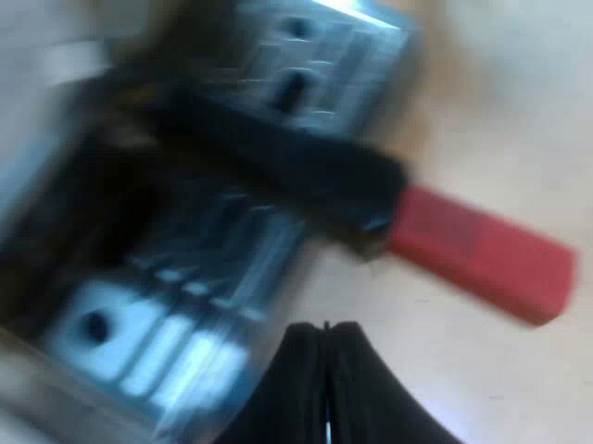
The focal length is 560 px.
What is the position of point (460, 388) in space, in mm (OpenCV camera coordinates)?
(89, 87, 322)

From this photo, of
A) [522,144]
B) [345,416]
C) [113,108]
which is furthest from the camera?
[522,144]

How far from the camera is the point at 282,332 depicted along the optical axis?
0.328m

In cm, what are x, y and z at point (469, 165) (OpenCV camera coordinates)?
(11.3, -4.9, 38.6)

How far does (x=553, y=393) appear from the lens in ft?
1.055

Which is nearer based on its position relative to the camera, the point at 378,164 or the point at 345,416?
the point at 345,416

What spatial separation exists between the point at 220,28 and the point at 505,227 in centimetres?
26.1

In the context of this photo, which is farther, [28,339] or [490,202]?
[490,202]

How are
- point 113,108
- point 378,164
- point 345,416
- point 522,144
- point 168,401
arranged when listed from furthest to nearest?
point 522,144 > point 113,108 > point 168,401 > point 378,164 > point 345,416

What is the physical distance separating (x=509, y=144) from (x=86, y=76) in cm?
27.4

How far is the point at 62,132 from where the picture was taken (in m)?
0.299

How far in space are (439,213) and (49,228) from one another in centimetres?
22.5

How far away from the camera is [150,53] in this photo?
338 mm

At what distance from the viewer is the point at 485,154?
38.9 cm

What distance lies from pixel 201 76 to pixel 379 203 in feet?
0.729

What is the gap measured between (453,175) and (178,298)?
20.6 centimetres

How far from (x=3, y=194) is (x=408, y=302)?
231 mm

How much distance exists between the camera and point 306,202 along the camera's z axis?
0.158 m

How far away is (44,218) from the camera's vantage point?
0.301 metres

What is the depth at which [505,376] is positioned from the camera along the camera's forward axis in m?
0.325

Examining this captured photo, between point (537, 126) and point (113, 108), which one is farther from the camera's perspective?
point (537, 126)

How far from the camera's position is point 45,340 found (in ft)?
0.905

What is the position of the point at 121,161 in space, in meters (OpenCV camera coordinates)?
(-0.102, -0.042, 0.316)
